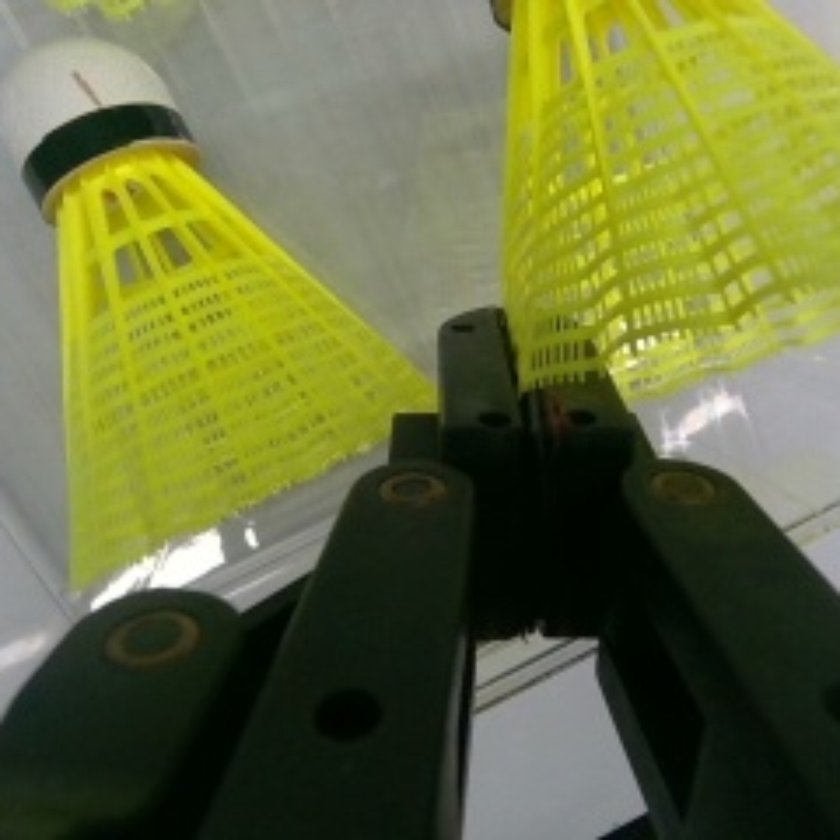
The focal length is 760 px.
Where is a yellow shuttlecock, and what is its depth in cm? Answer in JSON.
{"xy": [236, 383], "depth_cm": 10.9}
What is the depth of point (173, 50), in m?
0.138
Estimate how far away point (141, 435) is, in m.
0.106
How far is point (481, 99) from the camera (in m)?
0.149
